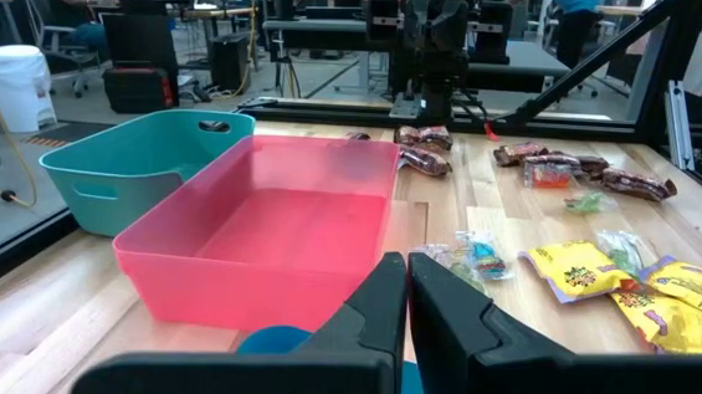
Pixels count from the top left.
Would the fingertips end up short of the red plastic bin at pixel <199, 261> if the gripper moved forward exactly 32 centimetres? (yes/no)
No
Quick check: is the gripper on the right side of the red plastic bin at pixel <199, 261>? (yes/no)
Yes
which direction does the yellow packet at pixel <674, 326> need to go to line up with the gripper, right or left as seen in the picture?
Left
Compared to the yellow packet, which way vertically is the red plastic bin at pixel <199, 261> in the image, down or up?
Up
